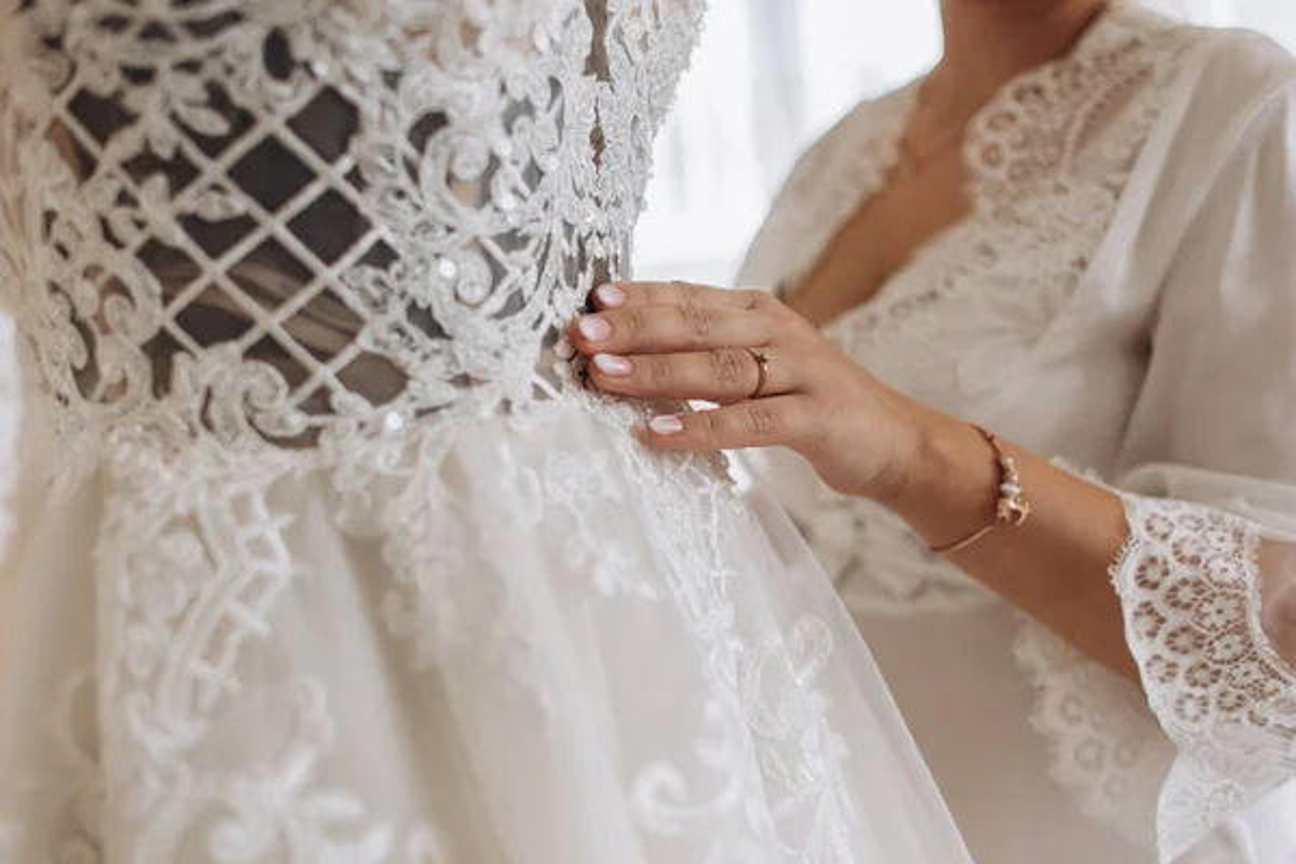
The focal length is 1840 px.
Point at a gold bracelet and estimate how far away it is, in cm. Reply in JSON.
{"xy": [1005, 504], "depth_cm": 90.5}
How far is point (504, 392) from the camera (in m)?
0.710
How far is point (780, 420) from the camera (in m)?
0.797
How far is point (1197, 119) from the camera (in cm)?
99.2
